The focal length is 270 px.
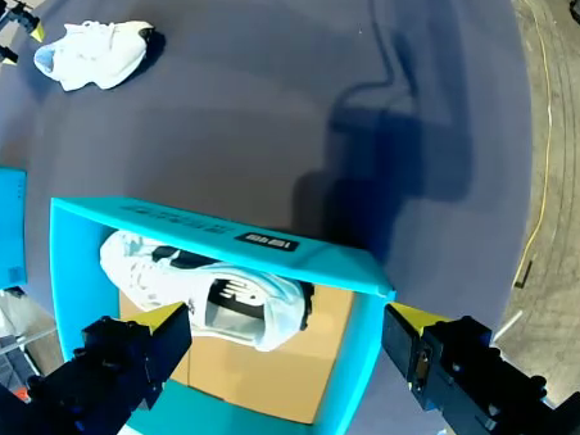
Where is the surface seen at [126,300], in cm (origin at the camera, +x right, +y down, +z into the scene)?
(-26.7, 14.1, 37.3)

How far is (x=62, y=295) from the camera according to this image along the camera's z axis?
25.2cm

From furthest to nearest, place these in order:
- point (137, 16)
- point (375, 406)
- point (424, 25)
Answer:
point (137, 16), point (375, 406), point (424, 25)

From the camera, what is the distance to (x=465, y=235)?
0.294m

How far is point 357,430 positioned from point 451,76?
54.4cm

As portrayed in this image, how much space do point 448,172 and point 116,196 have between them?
17.91 inches

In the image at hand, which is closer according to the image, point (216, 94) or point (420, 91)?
point (420, 91)

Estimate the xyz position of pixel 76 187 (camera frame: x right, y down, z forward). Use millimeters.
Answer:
(-398, -49, 389)

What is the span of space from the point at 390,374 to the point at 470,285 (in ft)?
0.533

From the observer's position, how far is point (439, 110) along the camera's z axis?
289 mm

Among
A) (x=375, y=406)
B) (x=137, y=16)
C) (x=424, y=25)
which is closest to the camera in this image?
(x=424, y=25)

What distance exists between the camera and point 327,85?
12.22 inches

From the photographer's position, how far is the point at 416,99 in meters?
0.293

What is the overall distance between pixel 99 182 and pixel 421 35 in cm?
55.5

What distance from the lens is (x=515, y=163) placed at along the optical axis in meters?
0.274

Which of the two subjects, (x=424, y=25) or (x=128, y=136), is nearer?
(x=424, y=25)

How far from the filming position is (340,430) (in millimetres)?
191

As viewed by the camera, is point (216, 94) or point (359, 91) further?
point (216, 94)

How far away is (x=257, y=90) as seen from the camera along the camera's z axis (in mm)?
325

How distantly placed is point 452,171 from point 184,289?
335 mm

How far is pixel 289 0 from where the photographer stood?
0.308 meters

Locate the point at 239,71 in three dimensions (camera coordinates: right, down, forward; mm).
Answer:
(-69, -199, 327)

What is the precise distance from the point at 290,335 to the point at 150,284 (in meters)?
0.161
